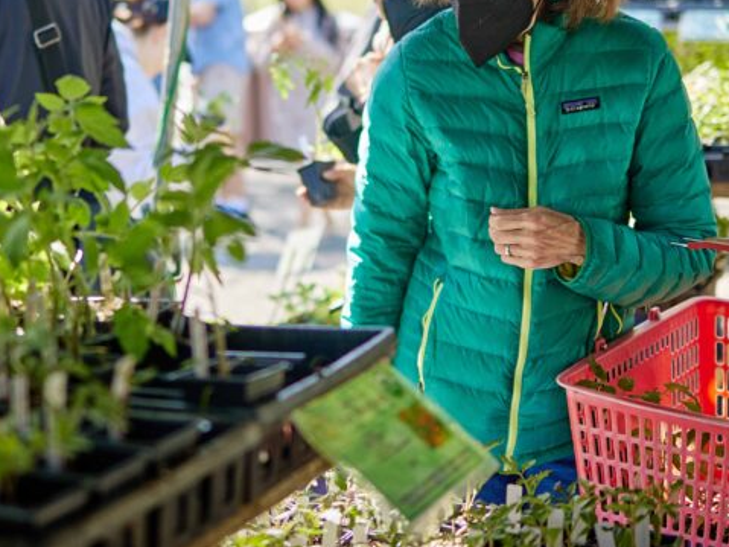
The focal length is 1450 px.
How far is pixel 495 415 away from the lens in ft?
8.54

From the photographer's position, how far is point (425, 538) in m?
2.15

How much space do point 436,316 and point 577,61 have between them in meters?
0.52

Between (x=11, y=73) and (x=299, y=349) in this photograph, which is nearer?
(x=299, y=349)

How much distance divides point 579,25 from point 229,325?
1077mm

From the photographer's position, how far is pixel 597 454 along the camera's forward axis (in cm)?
240

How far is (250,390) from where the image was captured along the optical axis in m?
1.52

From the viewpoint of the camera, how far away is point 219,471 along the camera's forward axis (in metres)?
1.44

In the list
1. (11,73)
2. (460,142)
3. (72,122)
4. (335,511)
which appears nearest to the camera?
(72,122)

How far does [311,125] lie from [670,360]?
7.50 m

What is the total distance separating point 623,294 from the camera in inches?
100

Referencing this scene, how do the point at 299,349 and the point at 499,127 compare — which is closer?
the point at 299,349

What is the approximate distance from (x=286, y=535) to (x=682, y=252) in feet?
3.07

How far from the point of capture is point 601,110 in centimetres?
255

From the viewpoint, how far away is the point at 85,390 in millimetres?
1392

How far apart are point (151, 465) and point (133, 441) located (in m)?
0.07

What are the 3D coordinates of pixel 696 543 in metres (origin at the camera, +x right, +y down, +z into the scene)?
(0.53, 0.43, 2.41)

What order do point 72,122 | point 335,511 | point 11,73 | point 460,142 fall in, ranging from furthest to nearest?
point 11,73 > point 460,142 > point 335,511 > point 72,122

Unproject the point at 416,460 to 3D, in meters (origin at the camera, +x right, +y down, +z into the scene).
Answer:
(0.06, 0.22, 1.71)

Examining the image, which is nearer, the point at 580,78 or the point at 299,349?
the point at 299,349

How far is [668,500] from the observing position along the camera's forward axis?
219 centimetres

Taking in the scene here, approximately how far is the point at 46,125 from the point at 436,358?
42.8 inches

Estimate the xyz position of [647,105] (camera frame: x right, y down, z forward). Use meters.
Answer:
(0.50, -0.30, 2.61)
